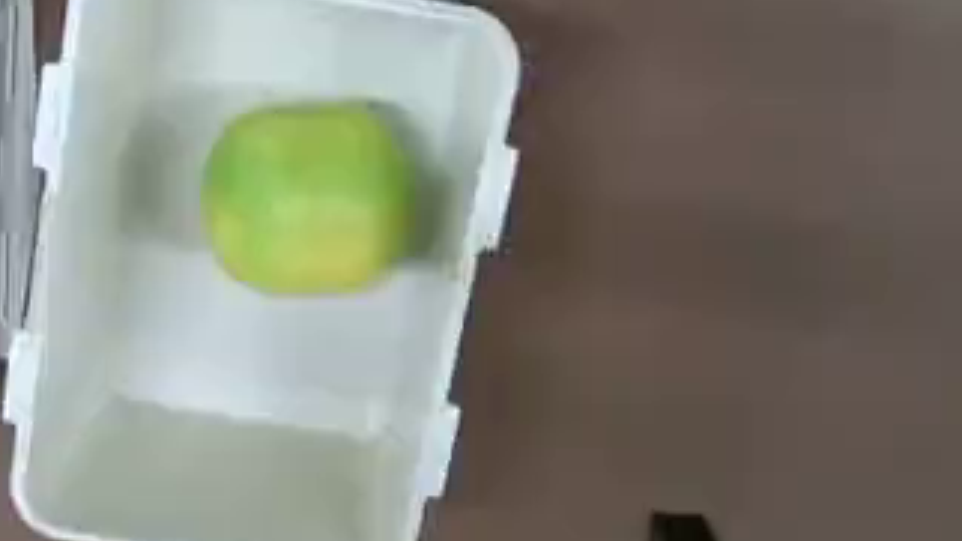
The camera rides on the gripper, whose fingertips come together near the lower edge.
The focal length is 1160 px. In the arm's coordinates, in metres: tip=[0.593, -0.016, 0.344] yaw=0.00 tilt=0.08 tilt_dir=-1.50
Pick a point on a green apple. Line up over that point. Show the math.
Green apple: at (312, 183)
Spot straight below the gripper: (356, 151)
Error right in the picture: about -0.015 m
Error up in the picture: about -0.009 m
Picture right, in the arm's axes = (cos(yaw), sin(yaw)) = (cos(0.00), sin(0.00)) = (1.000, 0.000)
Picture up, in the arm's axes = (-sin(yaw), cos(yaw)) = (0.000, 1.000)
Move = error right * picture right + error up * picture up = -0.015 * (1.000, 0.000) + (-0.009) * (0.000, 1.000) = (-0.015, -0.009) m
New position = tip + move = (0.593, -0.016) + (-0.015, -0.009) = (0.578, -0.025) m
Distance to move = sqrt((-0.015)^2 + (-0.009)^2) = 0.017 m
Lined up before the move (within 0.02 m)? 0.017 < 0.02, so yes
